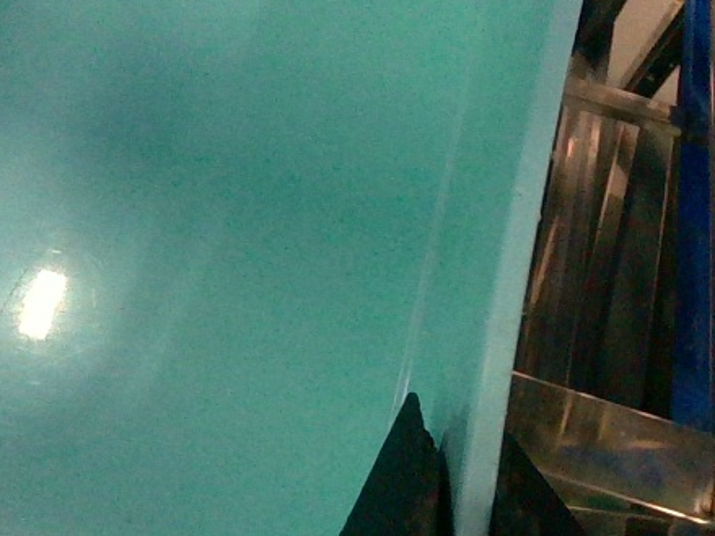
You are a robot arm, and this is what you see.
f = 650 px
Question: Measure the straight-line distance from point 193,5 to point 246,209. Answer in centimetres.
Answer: The actual distance between point 193,5 and point 246,209 is close to 6.8 centimetres.

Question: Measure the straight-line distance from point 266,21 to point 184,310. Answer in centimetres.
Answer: The actual distance between point 266,21 and point 184,310 is close to 8.9 centimetres.

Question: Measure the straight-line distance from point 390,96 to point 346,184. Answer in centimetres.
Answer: The actual distance between point 390,96 and point 346,184 is close to 2.9 centimetres.

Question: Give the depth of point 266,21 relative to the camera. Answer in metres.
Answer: From the viewpoint of this photo, point 266,21 is 0.197 metres away.

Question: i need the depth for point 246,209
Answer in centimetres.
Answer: Point 246,209 sits 18.5 centimetres from the camera.

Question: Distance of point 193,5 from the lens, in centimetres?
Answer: Point 193,5 sits 20.0 centimetres from the camera.

